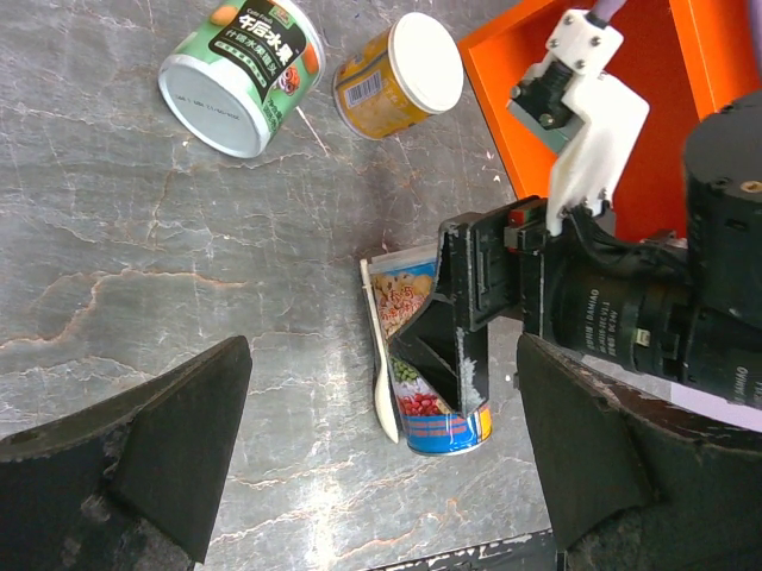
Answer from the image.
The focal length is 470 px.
- forward distance from the fingertips along the gripper's axis to the yellow white-lidded can at [403, 80]: 21.2 cm
- the yellow white-lidded can at [403, 80] left or right of hand: right
- measured fingertip distance to the green can at [242, 71]: 16.4 cm
